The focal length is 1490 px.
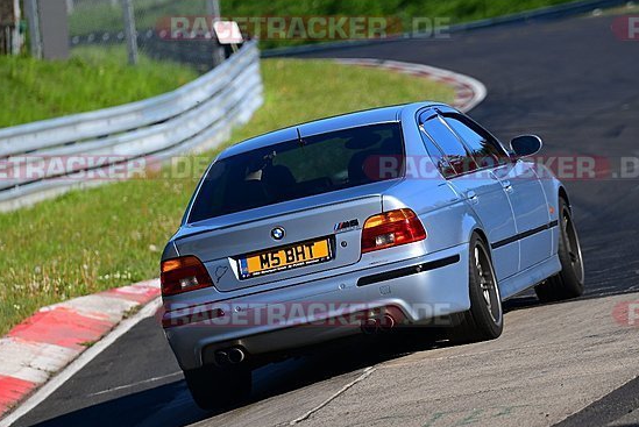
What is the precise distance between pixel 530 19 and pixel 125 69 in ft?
59.1

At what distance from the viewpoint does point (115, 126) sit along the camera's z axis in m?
18.7

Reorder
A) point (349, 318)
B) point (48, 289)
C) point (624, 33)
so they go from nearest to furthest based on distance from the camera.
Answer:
point (349, 318), point (48, 289), point (624, 33)

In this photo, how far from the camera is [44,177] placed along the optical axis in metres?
17.3

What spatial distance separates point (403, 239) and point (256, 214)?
2.57ft

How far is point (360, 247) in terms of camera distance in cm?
755

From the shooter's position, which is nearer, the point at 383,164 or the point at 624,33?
the point at 383,164

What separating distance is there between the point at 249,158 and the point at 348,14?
38.5 meters

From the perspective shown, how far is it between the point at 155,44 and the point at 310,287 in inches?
672

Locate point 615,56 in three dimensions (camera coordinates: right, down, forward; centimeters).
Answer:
(525, -279, 2659)

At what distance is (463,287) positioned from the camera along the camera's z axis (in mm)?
7703

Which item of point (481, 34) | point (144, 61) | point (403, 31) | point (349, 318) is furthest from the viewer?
point (403, 31)

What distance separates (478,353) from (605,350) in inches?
27.8

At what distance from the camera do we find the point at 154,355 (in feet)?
33.8

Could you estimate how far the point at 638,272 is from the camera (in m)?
10.4

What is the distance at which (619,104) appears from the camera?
21.2m

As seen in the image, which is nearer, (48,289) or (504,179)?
(504,179)

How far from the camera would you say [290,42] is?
4603 centimetres

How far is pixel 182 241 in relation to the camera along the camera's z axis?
7827 millimetres

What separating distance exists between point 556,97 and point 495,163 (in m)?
14.1

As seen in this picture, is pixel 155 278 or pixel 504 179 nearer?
pixel 504 179

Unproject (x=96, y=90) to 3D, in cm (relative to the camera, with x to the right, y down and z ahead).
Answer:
(-325, -179, 2167)

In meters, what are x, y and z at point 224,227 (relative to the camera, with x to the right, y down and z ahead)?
(-0.49, 0.07, 7.73)
